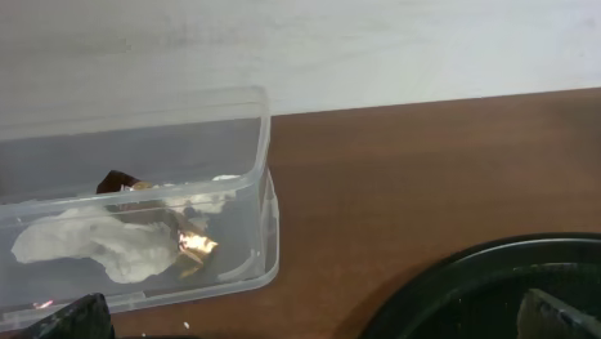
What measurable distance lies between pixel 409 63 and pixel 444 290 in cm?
38.8

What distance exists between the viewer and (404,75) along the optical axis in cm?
60.7

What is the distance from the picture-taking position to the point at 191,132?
462 mm

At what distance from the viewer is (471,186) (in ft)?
1.393

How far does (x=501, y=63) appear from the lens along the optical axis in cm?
59.9

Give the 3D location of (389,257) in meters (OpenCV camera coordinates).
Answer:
(0.075, 0.074, 0.350)

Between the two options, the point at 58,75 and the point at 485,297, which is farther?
the point at 58,75

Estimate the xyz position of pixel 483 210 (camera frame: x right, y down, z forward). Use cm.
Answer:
(17.4, 3.9, 39.0)

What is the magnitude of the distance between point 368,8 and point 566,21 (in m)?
0.284

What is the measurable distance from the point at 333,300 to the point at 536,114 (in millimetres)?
419

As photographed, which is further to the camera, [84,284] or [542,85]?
[542,85]

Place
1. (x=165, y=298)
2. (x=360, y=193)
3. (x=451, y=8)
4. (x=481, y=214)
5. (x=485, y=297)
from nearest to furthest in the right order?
(x=485, y=297) → (x=165, y=298) → (x=481, y=214) → (x=360, y=193) → (x=451, y=8)

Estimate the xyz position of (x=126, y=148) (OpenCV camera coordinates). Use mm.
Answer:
(-191, -23, 469)

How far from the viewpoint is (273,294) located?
1.078ft

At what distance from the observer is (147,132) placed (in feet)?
1.513

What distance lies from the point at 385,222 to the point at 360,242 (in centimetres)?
3.7

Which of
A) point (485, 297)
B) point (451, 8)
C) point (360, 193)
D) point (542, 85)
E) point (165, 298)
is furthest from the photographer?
point (542, 85)

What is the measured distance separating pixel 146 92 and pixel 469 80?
47.6cm

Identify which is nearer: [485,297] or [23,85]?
[485,297]

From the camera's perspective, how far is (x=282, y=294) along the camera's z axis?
12.90 inches

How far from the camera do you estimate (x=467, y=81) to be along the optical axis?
61.2 centimetres

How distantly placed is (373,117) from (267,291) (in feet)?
1.109

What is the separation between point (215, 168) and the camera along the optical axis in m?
0.487
